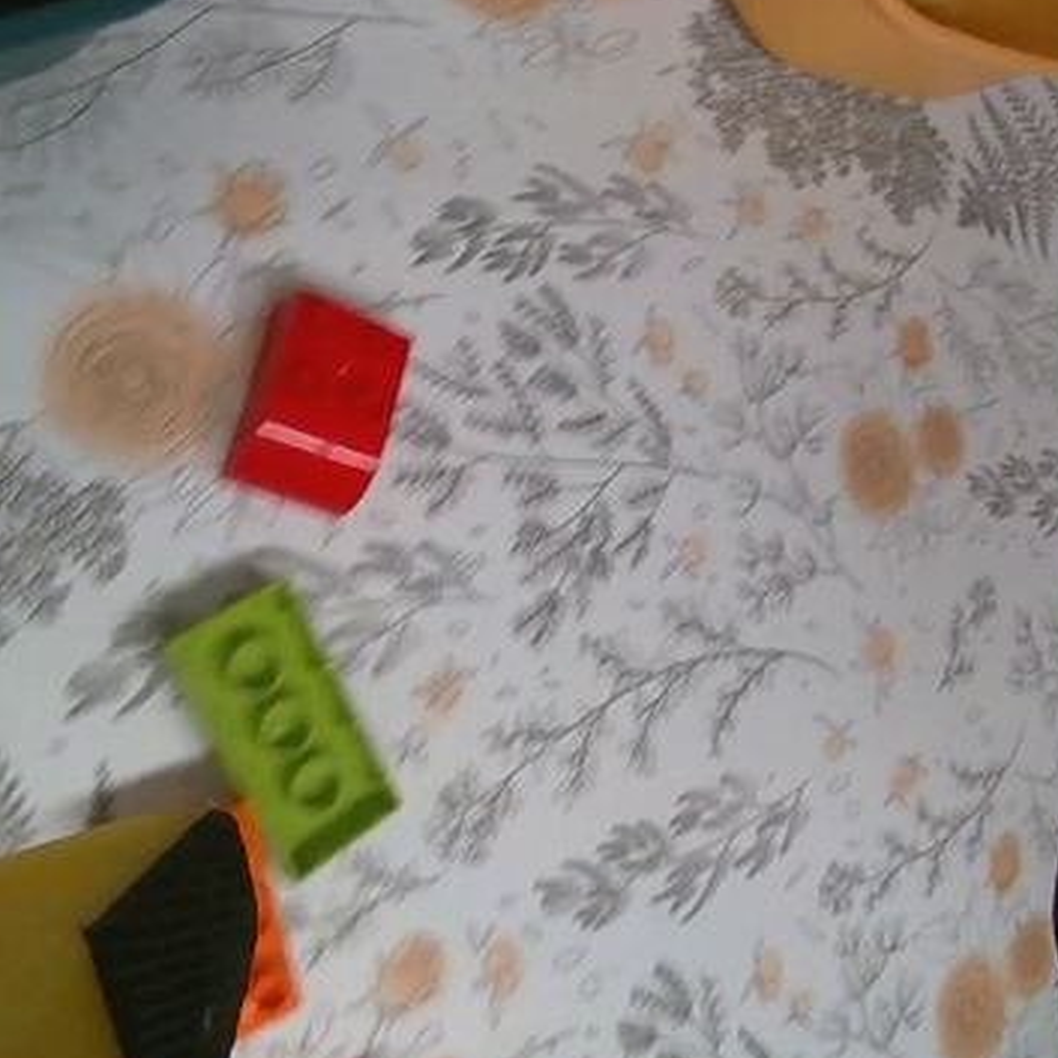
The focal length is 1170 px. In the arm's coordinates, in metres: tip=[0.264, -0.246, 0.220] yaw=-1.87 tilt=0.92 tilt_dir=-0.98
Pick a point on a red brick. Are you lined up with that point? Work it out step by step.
Red brick: at (319, 400)
Going straight down, the gripper lands at: (47, 758)
Error right in the image: about 0.048 m
Error up in the image: about 0.081 m
Image right, in the arm's axes = (cos(yaw), sin(yaw)) = (cos(-1.87), sin(-1.87)) = (-0.295, -0.956)
Image up, in the arm's axes = (-sin(yaw), cos(yaw)) = (0.956, -0.295)
Move = error right * image right + error up * image up = 0.048 * (-0.295, -0.956) + 0.081 * (0.956, -0.295) = (0.063, -0.070) m
New position = tip + move = (0.264, -0.246) + (0.063, -0.070) = (0.327, -0.316) m
Distance to move = sqrt(0.063^2 + (-0.070)^2) = 0.094 m
Lined up (within 0.02 m)? 0.094 >= 0.02, so no
